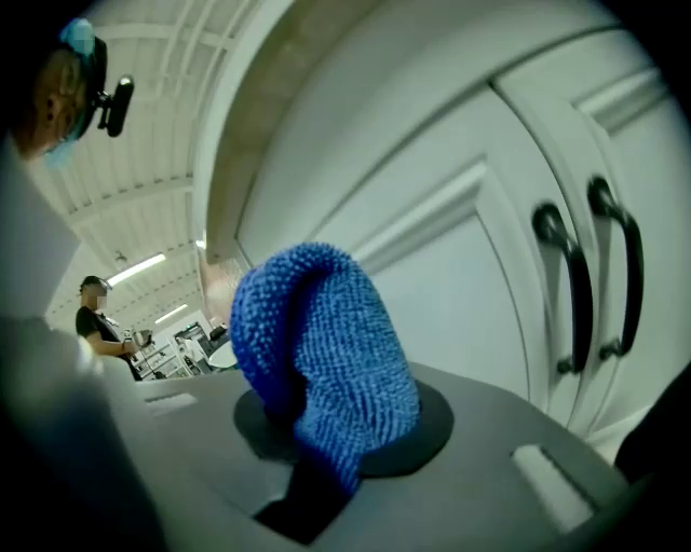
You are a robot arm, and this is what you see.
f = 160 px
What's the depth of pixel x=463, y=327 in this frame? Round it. It's roughly 4in from the lens.
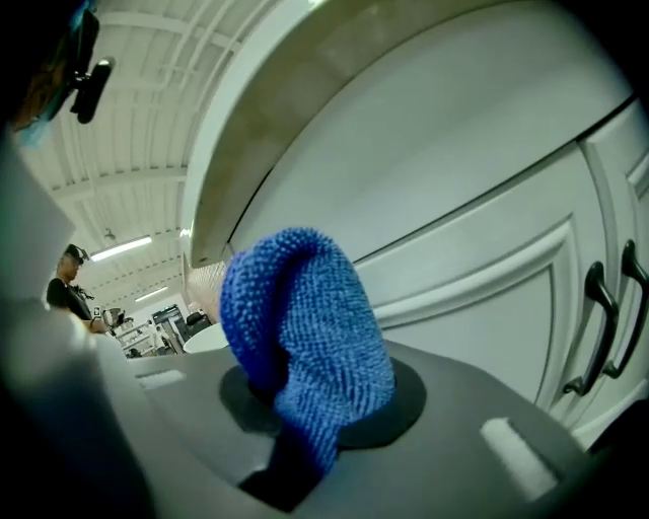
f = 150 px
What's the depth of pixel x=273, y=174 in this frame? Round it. It's roughly 4in from the lens.
